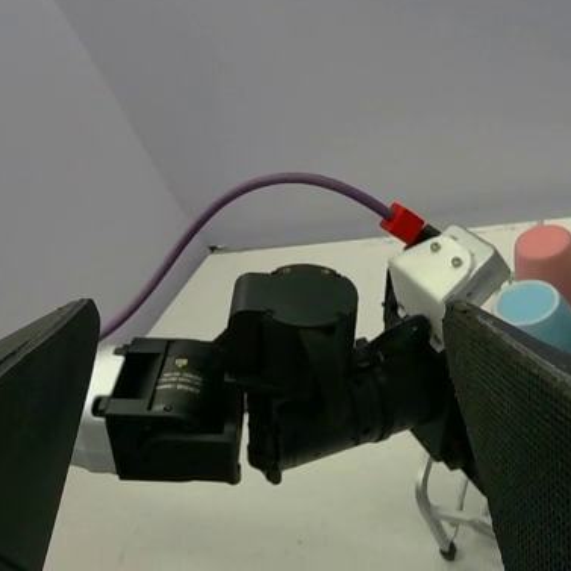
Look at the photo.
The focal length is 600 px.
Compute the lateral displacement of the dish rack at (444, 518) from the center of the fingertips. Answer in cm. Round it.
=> right 15 centimeters
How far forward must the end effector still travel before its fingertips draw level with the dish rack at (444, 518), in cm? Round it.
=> 4 centimeters
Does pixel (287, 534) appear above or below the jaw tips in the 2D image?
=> below
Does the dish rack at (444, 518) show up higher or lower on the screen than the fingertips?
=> lower
